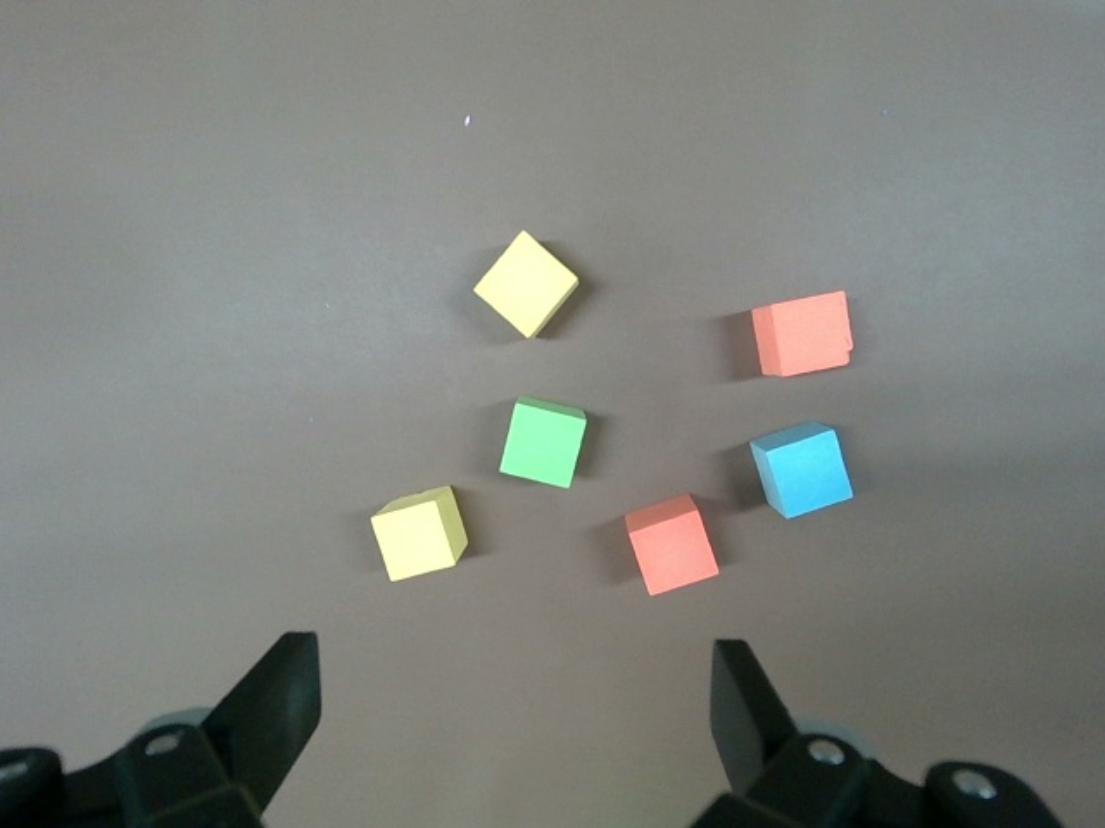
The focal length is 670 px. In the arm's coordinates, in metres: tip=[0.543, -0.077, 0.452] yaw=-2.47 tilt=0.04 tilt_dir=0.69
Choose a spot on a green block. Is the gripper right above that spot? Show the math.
Green block: pixel (546, 442)
Where the gripper would land: (566, 453)
Offset right in the image ≈ -0.017 m
Offset up in the image ≈ 0.009 m
Image right, in the arm's axes = (cos(yaw), sin(yaw)) = (cos(-2.47), sin(-2.47)) = (-0.783, -0.622)
Image up, in the arm's axes = (-sin(yaw), cos(yaw)) = (0.622, -0.783)
Move = offset right * image right + offset up * image up = -0.017 * (-0.783, -0.622) + 0.009 * (0.622, -0.783) = (0.019, 0.004) m
Goal = tip + move = (0.543, -0.077) + (0.019, 0.004) = (0.562, -0.073) m
Distance to move = sqrt(0.019^2 + 0.004^2) = 0.019 m
Lined up (within 0.02 m)? 0.019 < 0.02, so yes
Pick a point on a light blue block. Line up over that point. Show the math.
Light blue block: pixel (801, 471)
Where the gripper would land: (566, 453)
Offset right in the image ≈ 0.196 m
Offset up in the image ≈ -0.019 m
Image right, in the arm's axes = (cos(yaw), sin(yaw)) = (cos(-2.47), sin(-2.47)) = (-0.783, -0.622)
Image up, in the arm's axes = (-sin(yaw), cos(yaw)) = (0.622, -0.783)
Move = offset right * image right + offset up * image up = 0.196 * (-0.783, -0.622) + (-0.019) * (0.622, -0.783) = (-0.165, -0.107) m
Goal = tip + move = (0.543, -0.077) + (-0.165, -0.107) = (0.378, -0.184) m
Distance to move = sqrt((-0.165)^2 + (-0.107)^2) = 0.197 m
Lined up already (within 0.02 m)? 0.197 >= 0.02, so no
